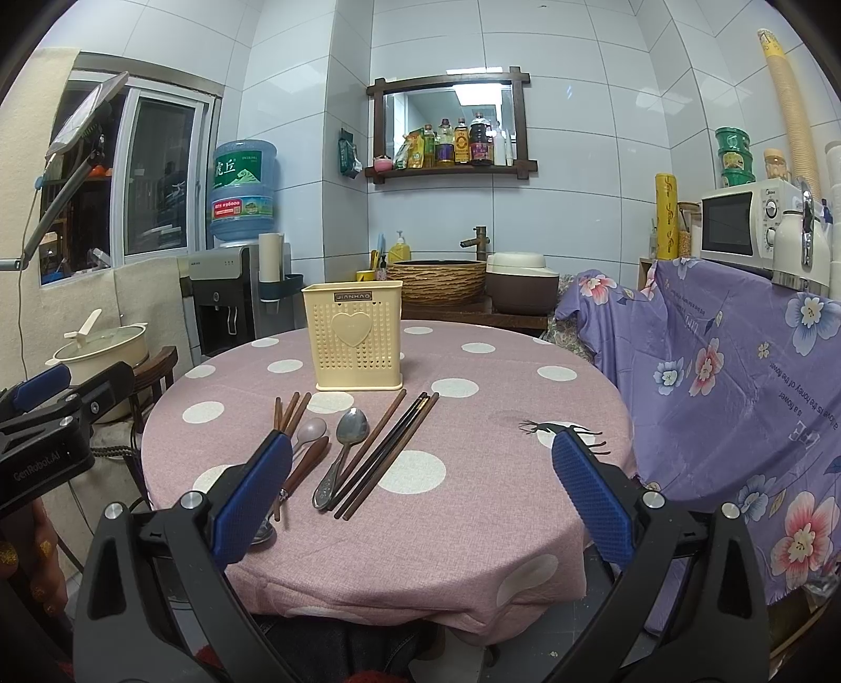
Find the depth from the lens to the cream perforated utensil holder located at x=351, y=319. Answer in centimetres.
about 44.1 cm
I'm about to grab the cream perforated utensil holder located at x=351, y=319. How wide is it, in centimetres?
about 13.1 cm
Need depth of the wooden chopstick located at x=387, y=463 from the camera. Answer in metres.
about 0.305 m
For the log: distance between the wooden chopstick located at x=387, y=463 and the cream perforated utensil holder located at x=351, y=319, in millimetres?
about 213 mm
